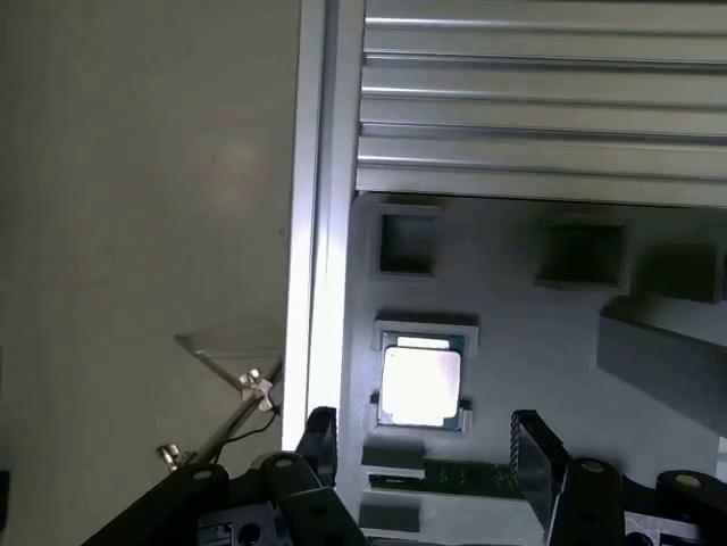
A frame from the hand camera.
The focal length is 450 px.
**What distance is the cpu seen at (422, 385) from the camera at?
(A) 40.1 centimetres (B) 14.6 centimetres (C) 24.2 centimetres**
(C)

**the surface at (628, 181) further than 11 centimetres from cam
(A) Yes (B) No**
(A)

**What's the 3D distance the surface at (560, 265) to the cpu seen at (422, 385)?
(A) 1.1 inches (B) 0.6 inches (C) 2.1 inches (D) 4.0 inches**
(D)

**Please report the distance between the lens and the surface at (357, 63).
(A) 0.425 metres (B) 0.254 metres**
(B)

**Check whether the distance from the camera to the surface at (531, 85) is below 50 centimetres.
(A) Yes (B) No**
(A)

